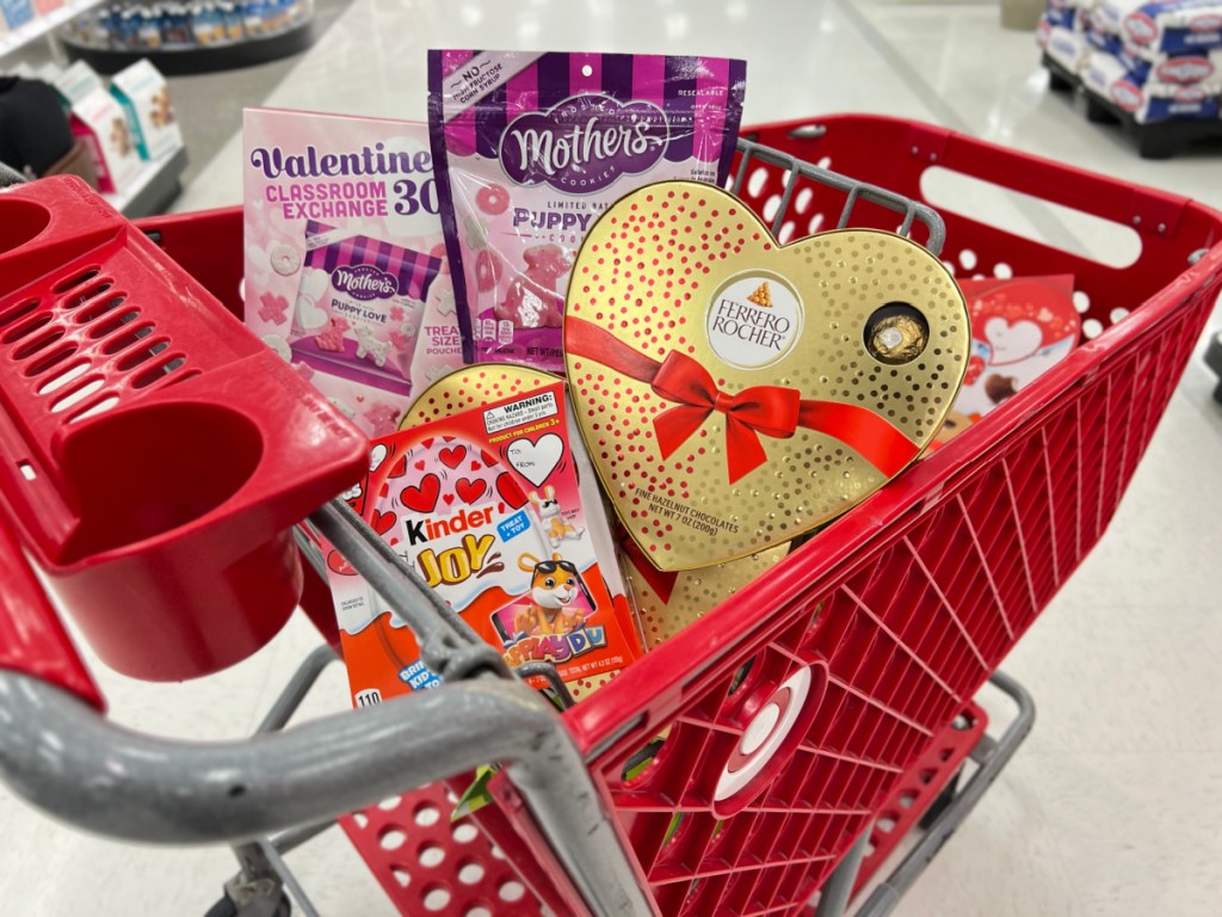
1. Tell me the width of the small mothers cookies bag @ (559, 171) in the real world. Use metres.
0.189
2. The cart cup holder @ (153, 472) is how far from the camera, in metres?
0.598
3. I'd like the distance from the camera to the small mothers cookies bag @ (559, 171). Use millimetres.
857
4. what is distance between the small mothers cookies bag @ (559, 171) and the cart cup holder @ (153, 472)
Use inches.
14.1
